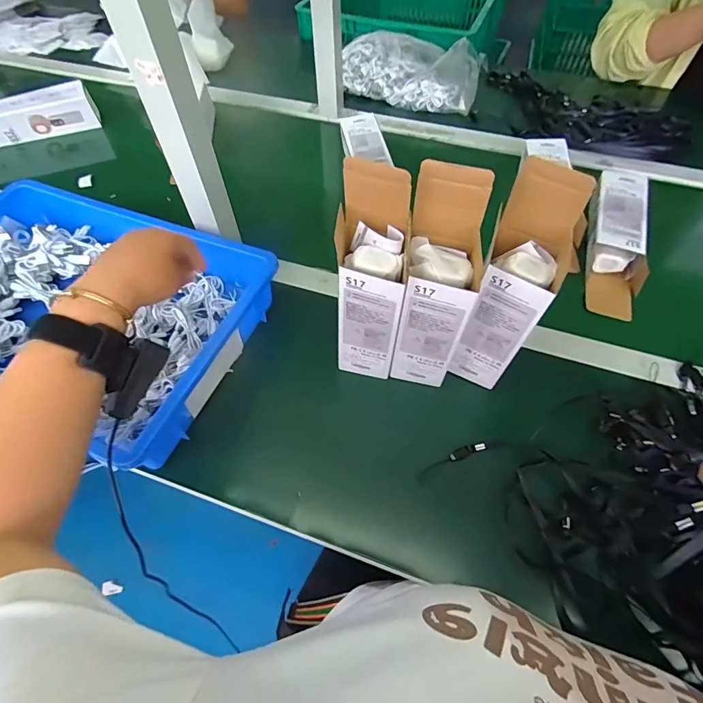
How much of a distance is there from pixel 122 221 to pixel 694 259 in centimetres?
117.9

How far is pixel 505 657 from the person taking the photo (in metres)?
0.212

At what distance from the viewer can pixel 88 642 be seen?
18.4 cm

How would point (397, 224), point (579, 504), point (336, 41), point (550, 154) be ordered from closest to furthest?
point (397, 224) < point (579, 504) < point (550, 154) < point (336, 41)

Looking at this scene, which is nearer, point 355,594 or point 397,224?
point 397,224

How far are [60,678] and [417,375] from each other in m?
0.382

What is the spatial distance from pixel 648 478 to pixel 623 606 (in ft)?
0.398

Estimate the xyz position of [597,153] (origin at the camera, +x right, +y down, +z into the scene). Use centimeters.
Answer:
(46.6, -37.5, 76.3)

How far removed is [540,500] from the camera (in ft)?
1.358

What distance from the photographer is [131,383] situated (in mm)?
348

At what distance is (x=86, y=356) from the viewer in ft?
0.948

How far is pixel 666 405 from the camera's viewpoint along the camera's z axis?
46.5cm

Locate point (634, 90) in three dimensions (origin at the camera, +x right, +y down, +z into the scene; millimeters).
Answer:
(645, -596, 918)

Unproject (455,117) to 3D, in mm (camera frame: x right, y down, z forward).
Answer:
(211, -475, 817)

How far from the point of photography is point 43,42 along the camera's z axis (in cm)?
104.9

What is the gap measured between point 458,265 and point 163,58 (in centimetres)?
33.7

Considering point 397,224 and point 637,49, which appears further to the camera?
point 637,49

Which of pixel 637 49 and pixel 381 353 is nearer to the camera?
pixel 381 353

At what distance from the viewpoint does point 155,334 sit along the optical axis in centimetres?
51.3

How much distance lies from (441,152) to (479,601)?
32.08 inches

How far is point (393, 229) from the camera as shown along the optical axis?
1.222 feet

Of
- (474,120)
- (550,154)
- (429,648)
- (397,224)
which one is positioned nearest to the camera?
(429,648)

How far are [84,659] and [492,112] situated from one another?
3.218 ft
